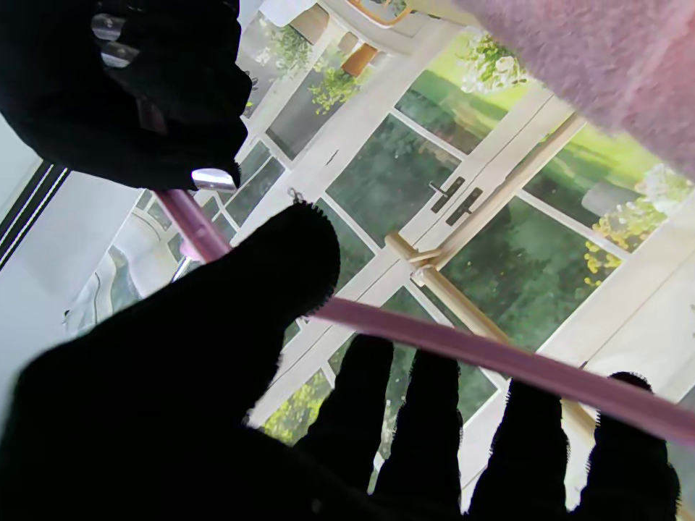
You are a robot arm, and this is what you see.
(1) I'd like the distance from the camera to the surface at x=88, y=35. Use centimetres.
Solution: 16.8 cm
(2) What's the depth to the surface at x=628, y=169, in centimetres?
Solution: 49.3 cm
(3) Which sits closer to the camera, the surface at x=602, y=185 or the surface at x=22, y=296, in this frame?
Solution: The surface at x=602, y=185
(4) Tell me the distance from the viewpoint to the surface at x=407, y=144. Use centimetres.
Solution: 70.4 cm
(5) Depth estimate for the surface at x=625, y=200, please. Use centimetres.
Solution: 47.8 cm
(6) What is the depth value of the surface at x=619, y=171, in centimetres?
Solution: 49.6 cm
